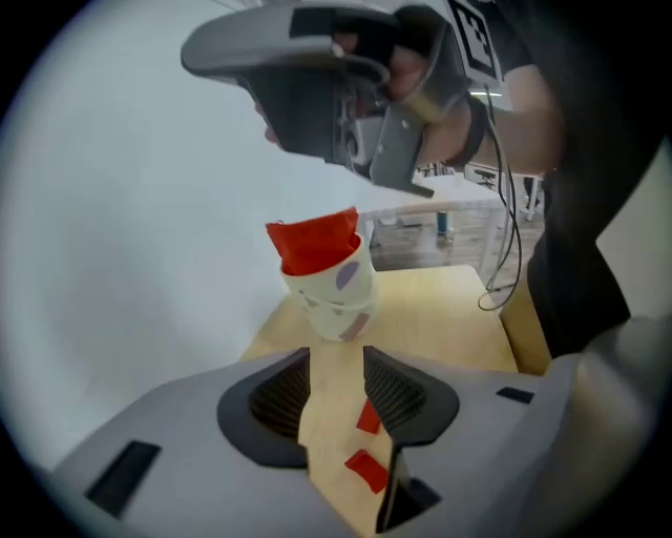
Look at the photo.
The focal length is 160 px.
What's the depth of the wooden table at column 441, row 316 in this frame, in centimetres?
Approx. 30.5 cm.
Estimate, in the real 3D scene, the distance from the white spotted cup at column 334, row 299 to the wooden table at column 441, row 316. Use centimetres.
Approx. 24.2 cm.
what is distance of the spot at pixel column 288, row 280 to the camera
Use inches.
Approx. 10.7 in.
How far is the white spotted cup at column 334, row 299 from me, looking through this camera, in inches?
Approx. 10.8 in.
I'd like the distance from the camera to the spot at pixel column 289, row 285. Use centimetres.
Approx. 28.4 cm.
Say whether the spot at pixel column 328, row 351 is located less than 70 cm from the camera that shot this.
Yes.
